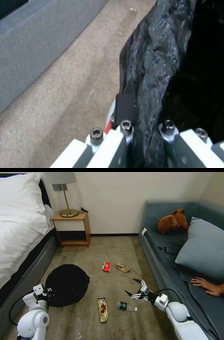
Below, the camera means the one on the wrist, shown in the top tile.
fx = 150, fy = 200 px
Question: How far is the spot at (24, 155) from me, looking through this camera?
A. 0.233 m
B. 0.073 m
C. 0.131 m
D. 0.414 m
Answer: D

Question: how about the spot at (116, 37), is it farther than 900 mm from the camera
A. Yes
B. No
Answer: B

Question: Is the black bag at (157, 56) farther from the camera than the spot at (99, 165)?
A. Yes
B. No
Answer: A

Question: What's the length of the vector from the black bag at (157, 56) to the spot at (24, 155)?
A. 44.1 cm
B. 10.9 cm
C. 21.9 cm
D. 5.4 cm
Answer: A

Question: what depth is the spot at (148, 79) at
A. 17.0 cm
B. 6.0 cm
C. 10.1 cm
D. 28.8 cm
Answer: C

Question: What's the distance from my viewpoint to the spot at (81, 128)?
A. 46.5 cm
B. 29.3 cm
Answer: A

